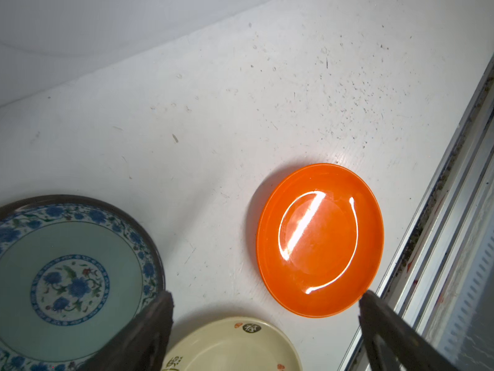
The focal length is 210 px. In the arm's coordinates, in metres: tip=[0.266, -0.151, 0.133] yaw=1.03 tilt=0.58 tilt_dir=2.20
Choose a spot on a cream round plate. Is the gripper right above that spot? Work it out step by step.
Cream round plate: pixel (230, 347)
Where the gripper would land: (234, 242)
Error right in the image ≈ -0.002 m
Error up in the image ≈ -0.097 m
Image right, in the arm's axes = (cos(yaw), sin(yaw)) = (cos(1.03), sin(1.03)) = (0.515, 0.857)
Image up, in the arm's axes = (-sin(yaw), cos(yaw)) = (-0.857, 0.515)
Move = error right × image right + error up × image up = -0.002 × (0.515, 0.857) + (-0.097) × (-0.857, 0.515) = (0.082, -0.052) m
New position = tip + move = (0.266, -0.151) + (0.082, -0.052) = (0.348, -0.203) m
Distance to move = √(0.082² + (-0.052)²) = 0.097 m
Lined up (within 0.02 m)? 0.097 ≥ 0.02, so no
